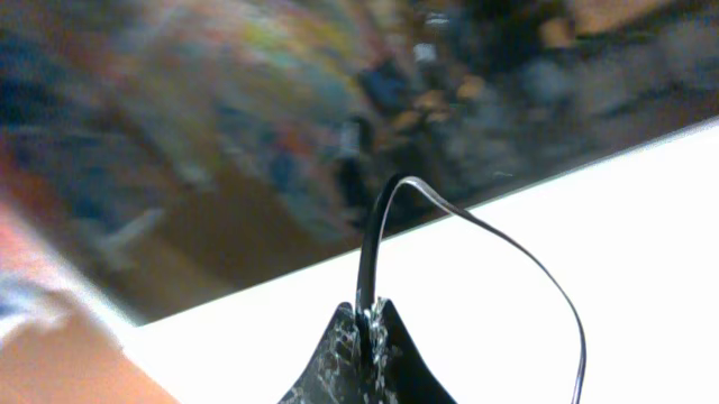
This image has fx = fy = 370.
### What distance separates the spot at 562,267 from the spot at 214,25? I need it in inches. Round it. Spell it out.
Forty-two inches.

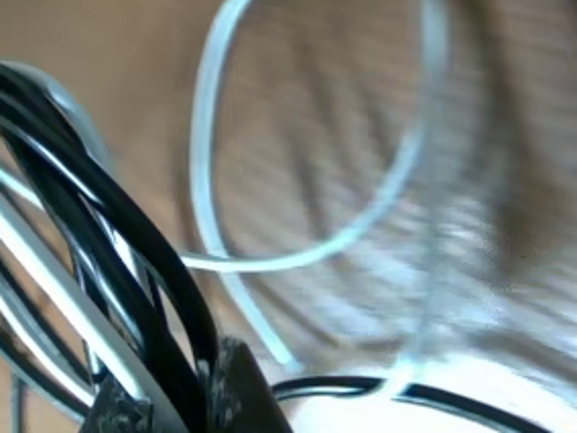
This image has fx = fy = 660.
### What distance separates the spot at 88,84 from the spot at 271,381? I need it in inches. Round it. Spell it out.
Five inches.

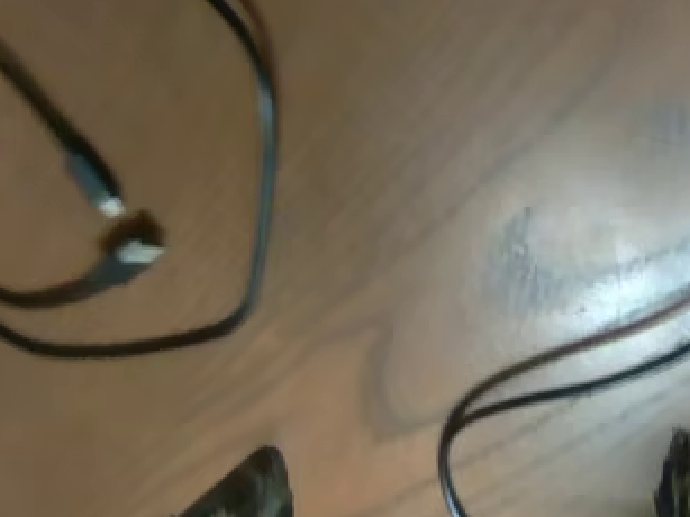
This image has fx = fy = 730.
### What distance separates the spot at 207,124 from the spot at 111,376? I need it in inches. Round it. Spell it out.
Six inches.

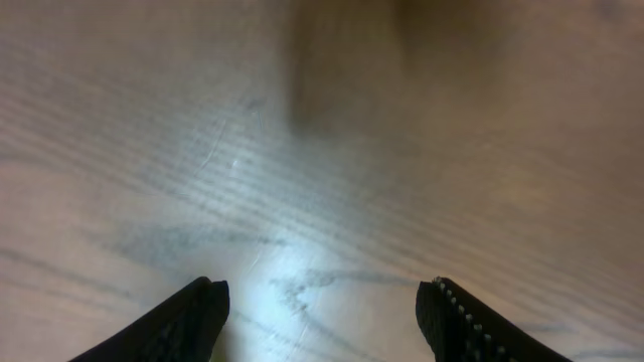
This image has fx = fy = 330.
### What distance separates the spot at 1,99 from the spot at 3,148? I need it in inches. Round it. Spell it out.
One inch.

